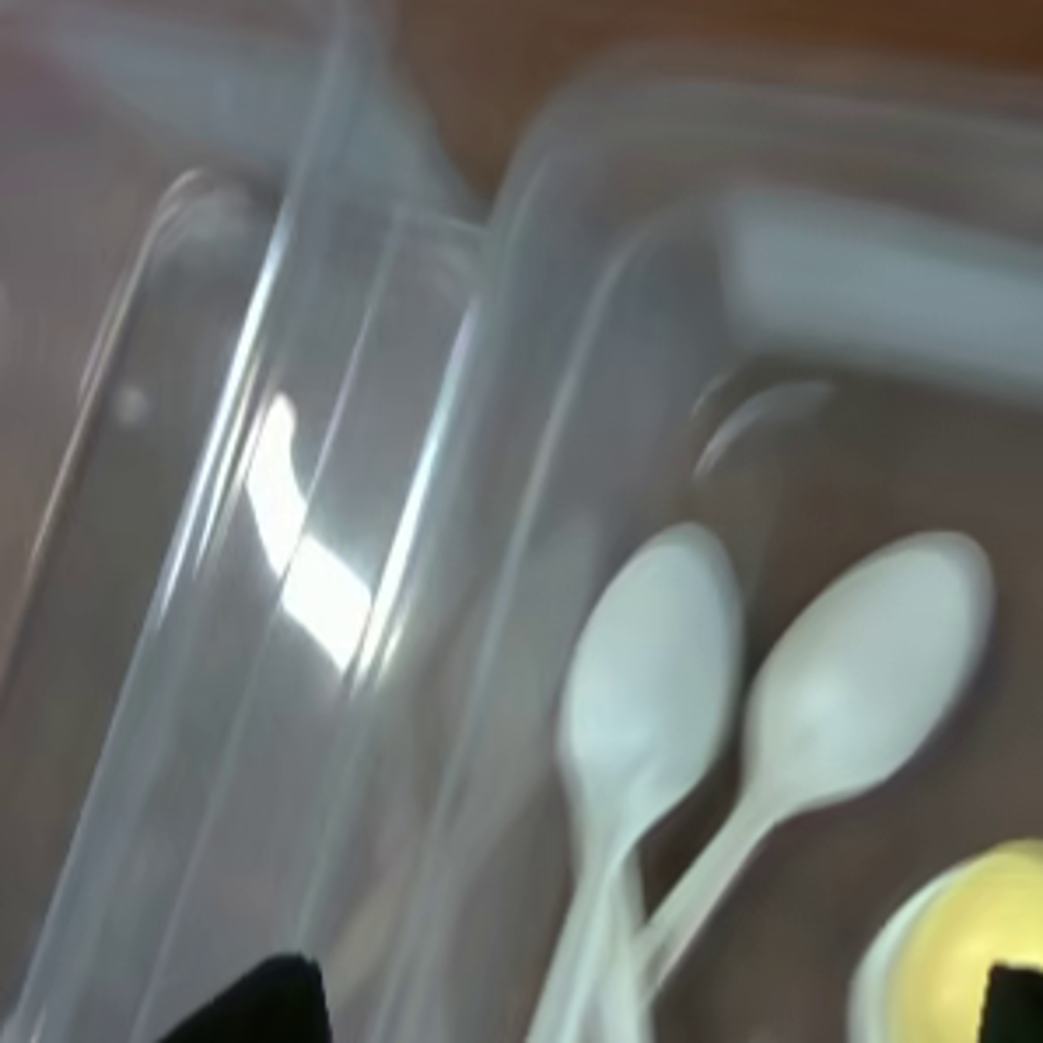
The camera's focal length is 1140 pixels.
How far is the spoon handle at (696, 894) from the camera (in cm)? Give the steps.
Real size ≈ 4.6 cm
Opposite edges: (645, 967), (765, 799)
Size in the image = √((765 − 645)² + (967 − 799)²) = 206 px
Distance from the camera = focal length × real size ÷ size in the image = 1140 × 4.6 ÷ 206 = 25.5 cm
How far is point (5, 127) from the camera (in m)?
0.32
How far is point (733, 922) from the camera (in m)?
0.25
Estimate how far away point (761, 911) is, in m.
0.24
